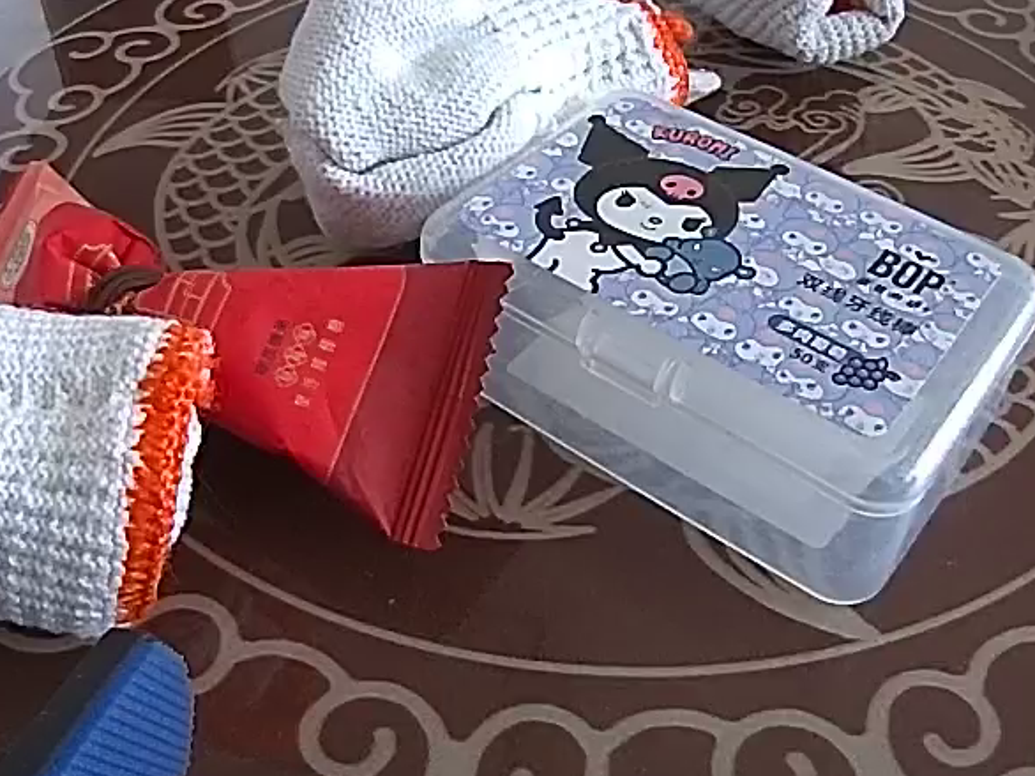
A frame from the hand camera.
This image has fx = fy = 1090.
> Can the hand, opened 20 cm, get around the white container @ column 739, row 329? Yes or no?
yes
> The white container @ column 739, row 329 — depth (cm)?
About 15.8 cm from the camera.
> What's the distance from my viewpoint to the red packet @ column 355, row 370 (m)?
0.153 m from the camera.
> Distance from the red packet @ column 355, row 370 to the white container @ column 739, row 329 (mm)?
Best guess: 56 mm.
